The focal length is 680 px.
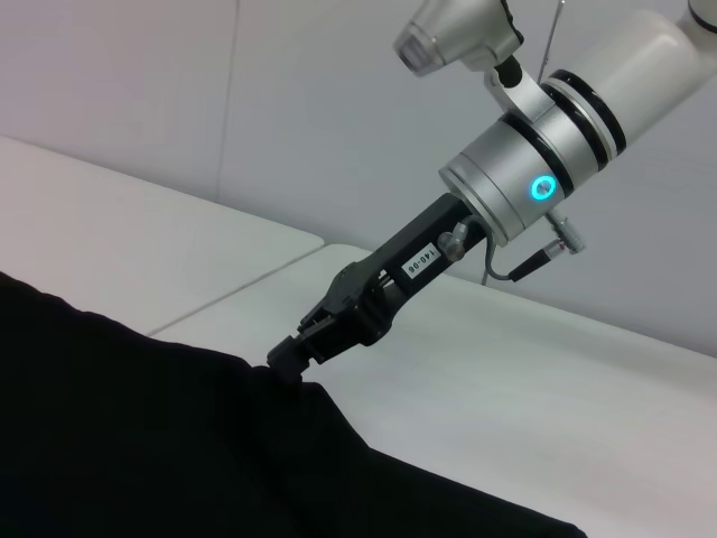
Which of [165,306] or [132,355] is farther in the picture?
[165,306]

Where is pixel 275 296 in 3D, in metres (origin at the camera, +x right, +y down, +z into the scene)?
(-0.076, 0.023, 0.678)

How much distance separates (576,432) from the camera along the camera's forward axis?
0.540 m

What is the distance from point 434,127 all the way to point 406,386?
1.253 feet

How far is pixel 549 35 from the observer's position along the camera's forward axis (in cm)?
75.5

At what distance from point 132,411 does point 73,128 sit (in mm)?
681

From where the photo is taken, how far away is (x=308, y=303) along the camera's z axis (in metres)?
0.677

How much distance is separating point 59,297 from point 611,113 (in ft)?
1.458

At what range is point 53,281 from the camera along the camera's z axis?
1.990 feet

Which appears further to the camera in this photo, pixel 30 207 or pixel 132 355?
pixel 30 207

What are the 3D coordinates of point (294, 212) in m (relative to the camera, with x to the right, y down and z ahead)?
(-0.076, -0.082, 0.917)

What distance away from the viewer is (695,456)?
539mm

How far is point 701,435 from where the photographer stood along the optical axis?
0.574 meters

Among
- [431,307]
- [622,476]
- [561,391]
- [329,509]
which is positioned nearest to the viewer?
[329,509]

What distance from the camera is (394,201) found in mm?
863

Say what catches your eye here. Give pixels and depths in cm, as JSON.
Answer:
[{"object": "shirt", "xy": [134, 427], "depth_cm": 43.0}]

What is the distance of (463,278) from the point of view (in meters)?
0.855

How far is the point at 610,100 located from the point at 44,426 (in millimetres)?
384
